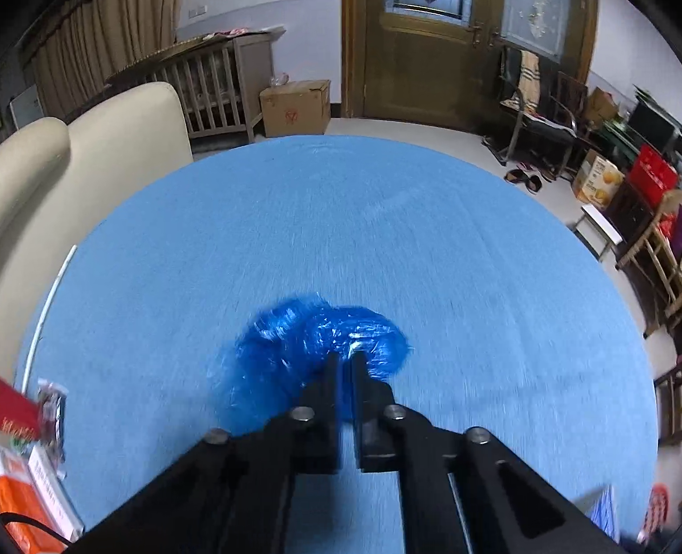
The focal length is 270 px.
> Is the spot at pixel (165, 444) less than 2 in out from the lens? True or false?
False.
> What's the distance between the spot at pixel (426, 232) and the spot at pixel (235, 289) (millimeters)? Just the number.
207
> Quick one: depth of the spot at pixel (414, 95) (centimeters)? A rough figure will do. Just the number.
189
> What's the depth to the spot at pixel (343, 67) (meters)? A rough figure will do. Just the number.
1.71
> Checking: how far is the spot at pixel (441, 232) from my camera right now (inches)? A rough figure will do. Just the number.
11
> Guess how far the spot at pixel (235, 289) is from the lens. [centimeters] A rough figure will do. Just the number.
24
